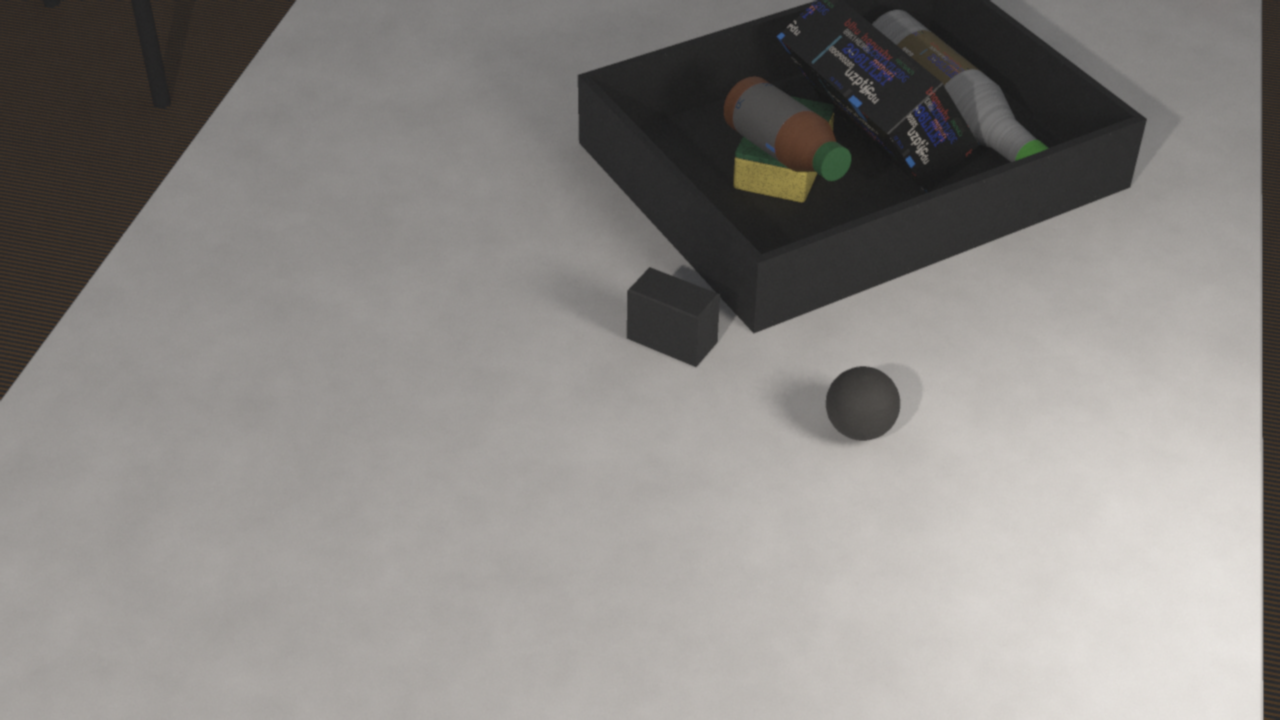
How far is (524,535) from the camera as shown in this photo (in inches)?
51.10

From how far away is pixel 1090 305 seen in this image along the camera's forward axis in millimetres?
1488

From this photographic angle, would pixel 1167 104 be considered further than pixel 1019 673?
Yes

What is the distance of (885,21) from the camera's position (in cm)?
169.3

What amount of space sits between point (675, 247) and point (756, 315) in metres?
0.126

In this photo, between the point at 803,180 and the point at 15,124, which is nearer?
the point at 803,180

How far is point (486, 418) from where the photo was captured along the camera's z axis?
4.546 feet

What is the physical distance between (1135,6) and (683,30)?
465mm

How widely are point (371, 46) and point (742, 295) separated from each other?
1.745 feet

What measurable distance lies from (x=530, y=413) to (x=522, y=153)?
1.109 feet

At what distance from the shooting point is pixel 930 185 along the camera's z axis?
1.588 metres

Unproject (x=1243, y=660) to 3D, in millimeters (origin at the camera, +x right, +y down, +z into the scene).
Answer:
(411, 205, 1221)

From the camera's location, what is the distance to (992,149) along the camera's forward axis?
164.2 centimetres

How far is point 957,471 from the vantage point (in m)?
1.348

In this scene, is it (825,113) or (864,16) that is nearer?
(825,113)

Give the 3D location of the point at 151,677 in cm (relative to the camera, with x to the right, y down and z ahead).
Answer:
(-32.8, 21.3, 120.3)

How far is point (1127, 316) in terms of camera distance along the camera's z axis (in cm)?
147.9
